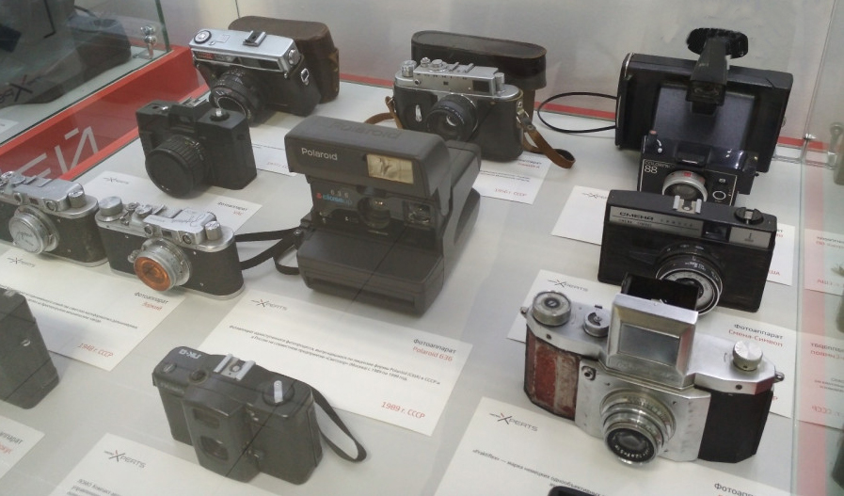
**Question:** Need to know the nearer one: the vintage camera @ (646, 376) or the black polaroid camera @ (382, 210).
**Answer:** the vintage camera

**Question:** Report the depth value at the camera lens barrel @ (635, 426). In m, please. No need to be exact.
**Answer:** roughly 0.70m

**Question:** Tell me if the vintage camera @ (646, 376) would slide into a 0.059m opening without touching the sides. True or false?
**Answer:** false

